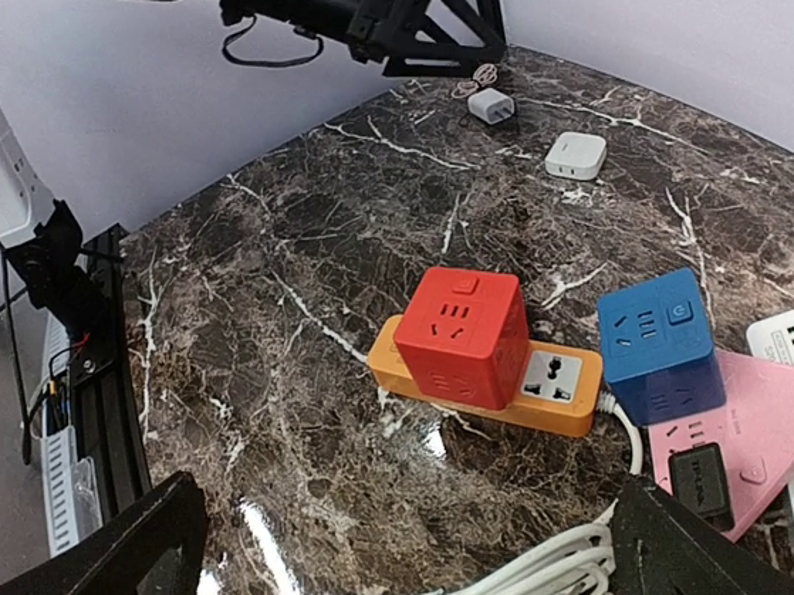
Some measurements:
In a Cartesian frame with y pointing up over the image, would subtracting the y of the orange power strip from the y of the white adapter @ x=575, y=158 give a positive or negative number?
positive
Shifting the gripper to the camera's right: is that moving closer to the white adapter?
yes
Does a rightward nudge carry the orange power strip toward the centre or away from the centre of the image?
away from the centre
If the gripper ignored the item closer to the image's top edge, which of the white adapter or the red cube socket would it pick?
the red cube socket
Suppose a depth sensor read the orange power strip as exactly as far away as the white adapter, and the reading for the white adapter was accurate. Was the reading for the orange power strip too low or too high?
too high
